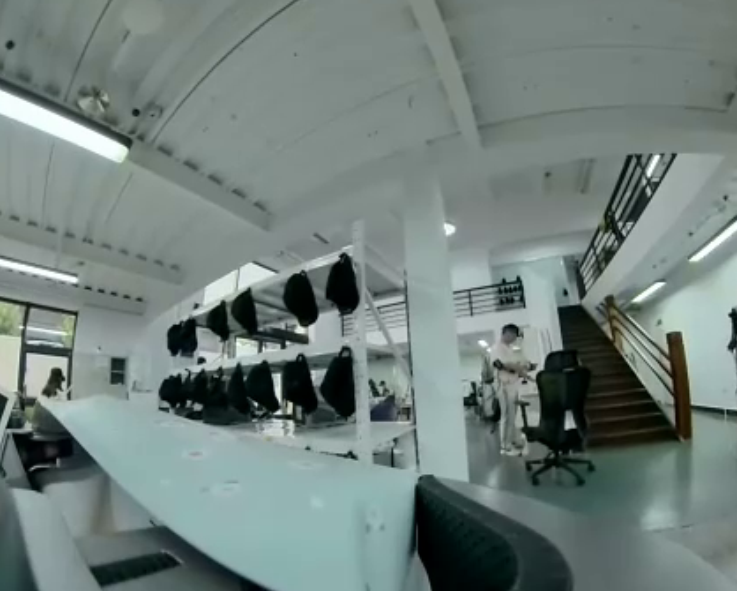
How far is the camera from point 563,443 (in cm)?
152.3

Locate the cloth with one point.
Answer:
(219, 500)

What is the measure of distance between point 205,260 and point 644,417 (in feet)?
18.792

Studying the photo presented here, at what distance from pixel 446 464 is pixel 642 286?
4.662 meters

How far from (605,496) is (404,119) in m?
2.926

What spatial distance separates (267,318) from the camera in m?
2.232

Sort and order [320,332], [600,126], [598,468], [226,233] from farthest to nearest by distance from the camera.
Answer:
[320,332] > [226,233] > [598,468] > [600,126]

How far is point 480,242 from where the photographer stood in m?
6.455

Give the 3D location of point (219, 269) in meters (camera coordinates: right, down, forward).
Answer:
(-1.687, -0.334, 2.988)

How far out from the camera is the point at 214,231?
273.9cm

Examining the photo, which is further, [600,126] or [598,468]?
[598,468]

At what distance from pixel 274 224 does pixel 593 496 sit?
3.409 metres

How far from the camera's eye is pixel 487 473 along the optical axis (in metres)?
2.027

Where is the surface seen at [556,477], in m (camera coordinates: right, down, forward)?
(1.571, 1.527, 1.581)

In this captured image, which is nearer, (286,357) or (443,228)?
(286,357)

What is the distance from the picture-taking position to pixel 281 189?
89.02 inches

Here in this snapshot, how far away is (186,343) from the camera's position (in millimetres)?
1838

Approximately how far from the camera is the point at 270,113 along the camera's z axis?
5.215 ft
